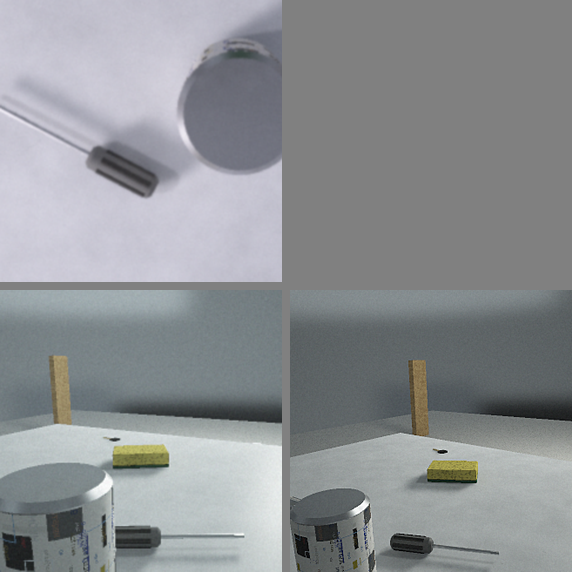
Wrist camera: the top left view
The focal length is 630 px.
Of the two, the screwdriver at (100, 160) and the can at (240, 109), which is closest to the camera? -> can
So how much further back is point (168, 83) than point (193, 133), then? (Unit: centimeters) -> 10.6
Point (254, 113) — depth? (Unit: centimeters) -> 35.9
What distance is point (53, 240) from the camera at? (Unit: centimeters) -> 51.3
Find the distance between point (148, 222) and the camera. (Unit: centimeters) -> 50.0
